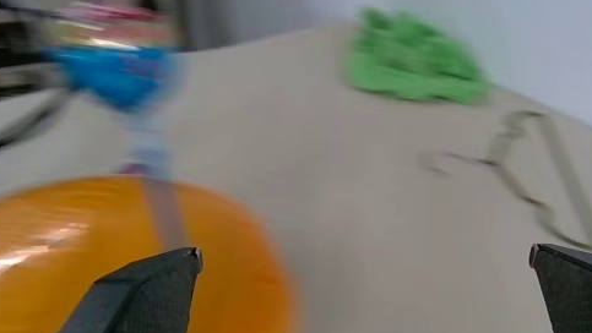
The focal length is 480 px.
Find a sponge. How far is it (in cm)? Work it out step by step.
Position in the image: (398, 56)
Endpoints: (350, 44), (483, 73)
Span in the image = sqrt((483 - 350)^2 + (73 - 44)^2) = 136 px
True span ≈ 20.3 cm
Depth = focal length * true span / span in the image = 480 * 20.3 / 136 = 71.6 cm
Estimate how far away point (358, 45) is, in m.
0.73
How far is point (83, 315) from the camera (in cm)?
6.8
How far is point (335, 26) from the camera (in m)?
0.81
